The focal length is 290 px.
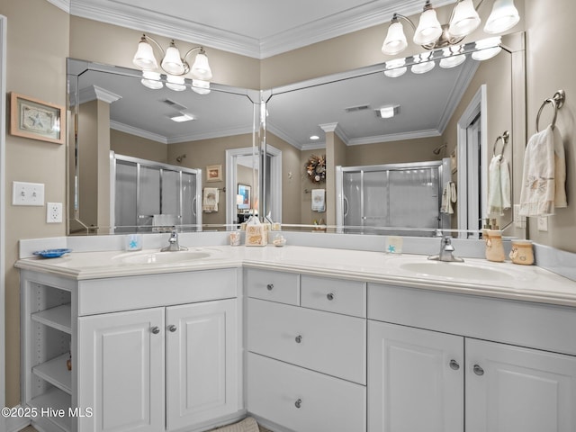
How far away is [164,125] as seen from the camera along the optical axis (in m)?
1.99

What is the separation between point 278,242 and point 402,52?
1446mm

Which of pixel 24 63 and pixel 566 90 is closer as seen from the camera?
pixel 566 90

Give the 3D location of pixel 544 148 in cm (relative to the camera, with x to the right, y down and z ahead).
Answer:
(99, -26, 110)

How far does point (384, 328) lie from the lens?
1.15m

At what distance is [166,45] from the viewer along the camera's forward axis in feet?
6.59

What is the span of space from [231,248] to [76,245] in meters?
0.92

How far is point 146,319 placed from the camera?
1.30 m

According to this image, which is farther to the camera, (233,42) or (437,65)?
(233,42)

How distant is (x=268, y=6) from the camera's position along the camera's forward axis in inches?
72.6

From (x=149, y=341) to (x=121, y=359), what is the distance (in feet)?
0.41

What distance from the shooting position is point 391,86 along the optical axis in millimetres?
1768

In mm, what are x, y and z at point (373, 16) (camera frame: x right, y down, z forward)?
(547, -1281, 1838)

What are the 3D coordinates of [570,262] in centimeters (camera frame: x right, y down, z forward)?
(101, 17, 102)

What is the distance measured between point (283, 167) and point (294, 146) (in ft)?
0.62

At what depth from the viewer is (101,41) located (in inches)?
71.8

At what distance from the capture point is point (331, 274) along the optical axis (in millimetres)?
1232

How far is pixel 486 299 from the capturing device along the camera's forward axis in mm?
978

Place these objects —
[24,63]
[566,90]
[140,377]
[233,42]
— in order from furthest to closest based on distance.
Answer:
[233,42] > [24,63] > [140,377] > [566,90]

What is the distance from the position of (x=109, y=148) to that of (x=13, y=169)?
0.48 metres

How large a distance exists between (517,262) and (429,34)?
1286 millimetres

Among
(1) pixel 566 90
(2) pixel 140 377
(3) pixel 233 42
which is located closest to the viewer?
(1) pixel 566 90
